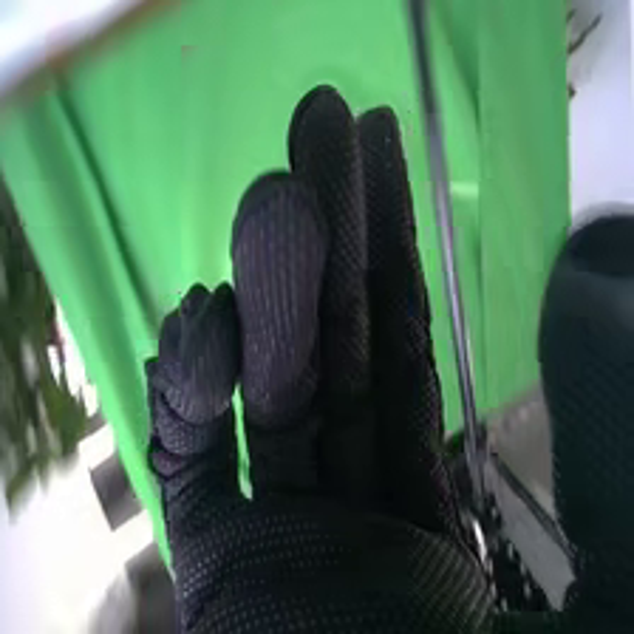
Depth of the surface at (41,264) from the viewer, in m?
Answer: 1.101 metres
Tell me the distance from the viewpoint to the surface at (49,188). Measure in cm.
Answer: 108.3 centimetres
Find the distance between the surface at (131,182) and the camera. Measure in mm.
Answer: 1135 millimetres
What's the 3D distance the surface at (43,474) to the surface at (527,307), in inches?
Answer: 125.6 inches
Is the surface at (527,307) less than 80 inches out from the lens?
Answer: yep
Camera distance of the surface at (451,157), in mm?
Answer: 1201 millimetres
